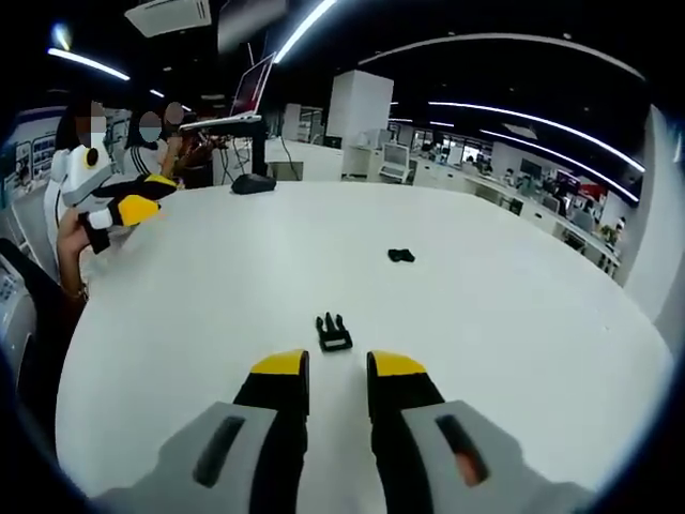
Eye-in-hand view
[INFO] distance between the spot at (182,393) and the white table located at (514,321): 287 mm
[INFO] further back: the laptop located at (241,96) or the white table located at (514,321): the laptop
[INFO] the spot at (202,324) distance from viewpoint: 140 mm
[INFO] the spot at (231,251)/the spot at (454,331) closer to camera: the spot at (454,331)
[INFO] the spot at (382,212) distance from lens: 411 mm
